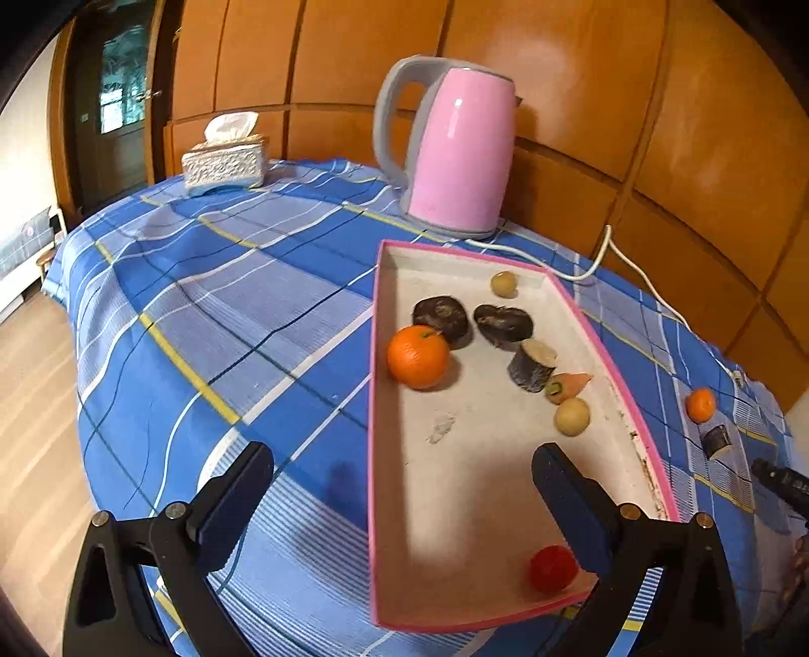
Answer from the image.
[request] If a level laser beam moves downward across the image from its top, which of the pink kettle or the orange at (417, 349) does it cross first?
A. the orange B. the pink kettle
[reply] B
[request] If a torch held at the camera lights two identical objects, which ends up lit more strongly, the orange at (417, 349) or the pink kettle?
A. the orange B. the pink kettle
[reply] A
